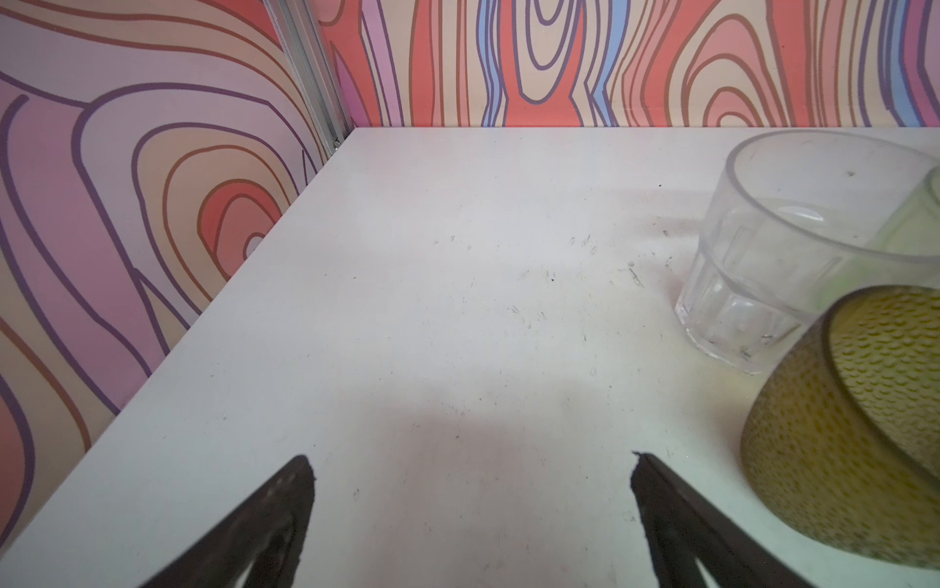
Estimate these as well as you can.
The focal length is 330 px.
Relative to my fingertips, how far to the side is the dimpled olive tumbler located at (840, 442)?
108 mm right
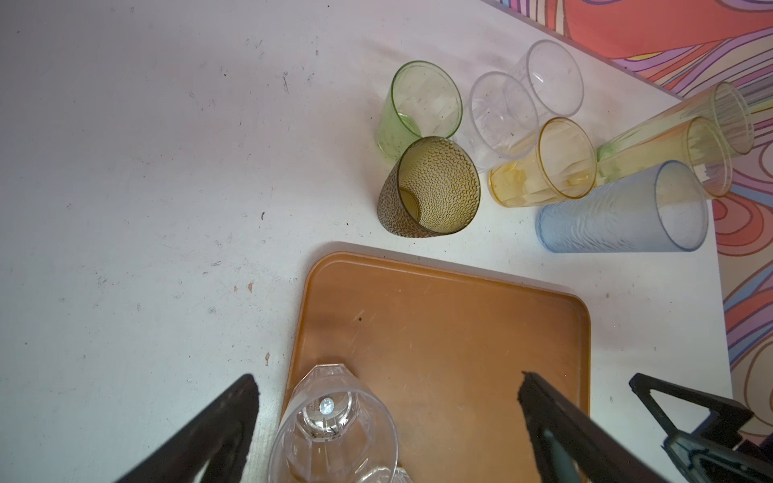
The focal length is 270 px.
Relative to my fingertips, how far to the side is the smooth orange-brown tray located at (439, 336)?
59 mm right
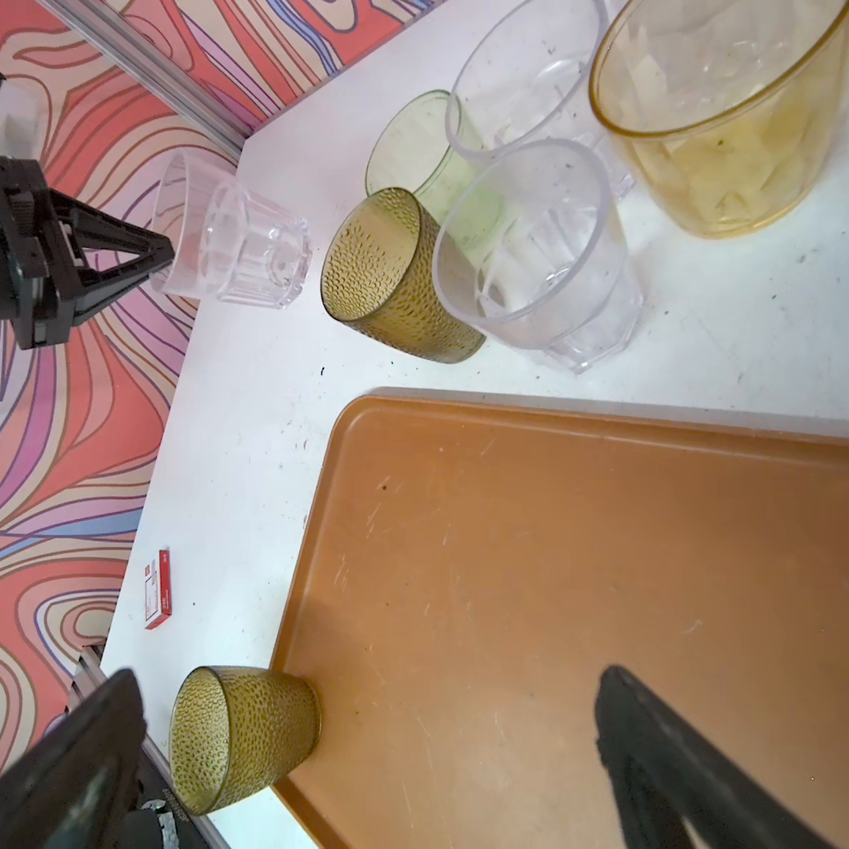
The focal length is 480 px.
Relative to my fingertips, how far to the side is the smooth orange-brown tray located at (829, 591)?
177 mm right
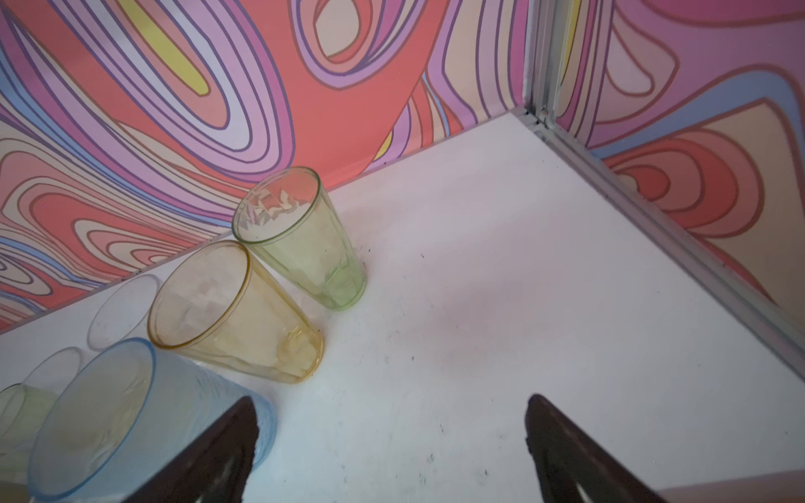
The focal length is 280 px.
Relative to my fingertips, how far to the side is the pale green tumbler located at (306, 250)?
63 mm left
